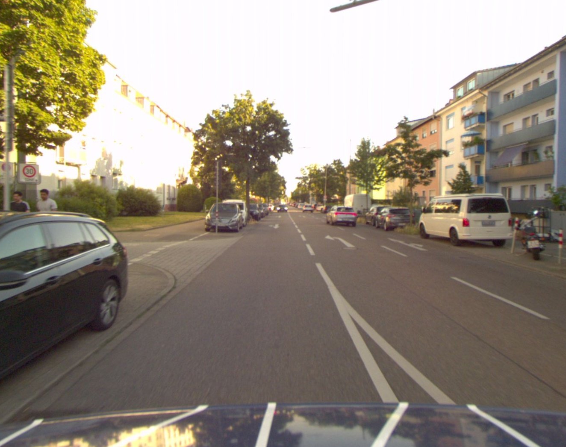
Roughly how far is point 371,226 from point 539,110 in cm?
1578

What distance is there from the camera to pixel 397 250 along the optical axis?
14.4 m

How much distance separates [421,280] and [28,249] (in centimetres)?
753

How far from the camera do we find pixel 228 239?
699 inches

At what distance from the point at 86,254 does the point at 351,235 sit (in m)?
17.0

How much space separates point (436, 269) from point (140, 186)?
110 feet

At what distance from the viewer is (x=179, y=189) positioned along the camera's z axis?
53684mm

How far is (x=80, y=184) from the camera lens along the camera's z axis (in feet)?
74.2

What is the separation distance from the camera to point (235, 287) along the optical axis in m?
7.73

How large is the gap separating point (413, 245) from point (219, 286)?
1117cm

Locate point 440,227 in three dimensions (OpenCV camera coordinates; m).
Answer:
(6.55, 0.16, 16.51)

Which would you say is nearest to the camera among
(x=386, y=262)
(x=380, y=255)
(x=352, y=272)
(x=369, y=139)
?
(x=352, y=272)

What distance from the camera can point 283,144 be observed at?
2710cm

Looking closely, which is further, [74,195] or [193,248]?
[74,195]

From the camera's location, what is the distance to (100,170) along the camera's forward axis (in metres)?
28.8

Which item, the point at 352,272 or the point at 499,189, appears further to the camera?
the point at 499,189

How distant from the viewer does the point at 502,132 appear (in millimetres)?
35520

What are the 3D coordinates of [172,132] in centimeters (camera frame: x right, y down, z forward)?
(-1422, -1167, 4885)

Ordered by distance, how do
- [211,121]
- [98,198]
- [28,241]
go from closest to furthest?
1. [28,241]
2. [98,198]
3. [211,121]

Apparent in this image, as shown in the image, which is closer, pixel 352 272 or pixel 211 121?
pixel 352 272

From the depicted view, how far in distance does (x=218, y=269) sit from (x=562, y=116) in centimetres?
2777

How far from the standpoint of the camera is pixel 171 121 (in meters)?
51.8

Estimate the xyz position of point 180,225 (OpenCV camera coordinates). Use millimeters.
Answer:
(-6839, 155, 25563)
